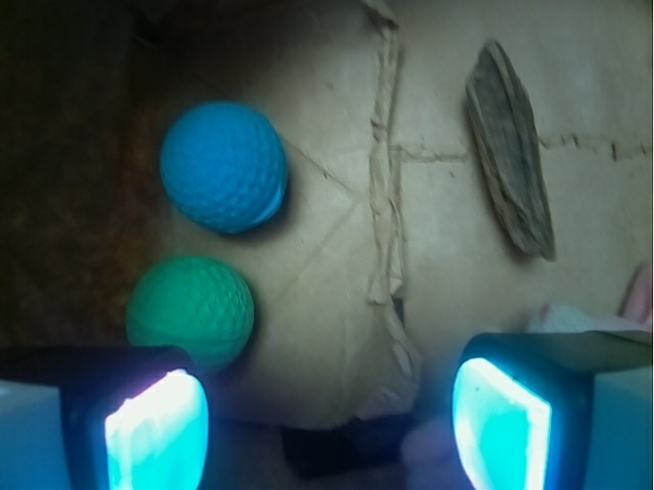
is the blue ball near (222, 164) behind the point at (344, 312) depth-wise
Nope.

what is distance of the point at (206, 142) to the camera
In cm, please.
9.6 cm from the camera.

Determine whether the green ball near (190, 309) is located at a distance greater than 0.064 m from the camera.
Yep.

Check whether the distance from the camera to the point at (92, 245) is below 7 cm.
Nope.

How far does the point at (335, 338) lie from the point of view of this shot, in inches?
The depth is 4.7 in.

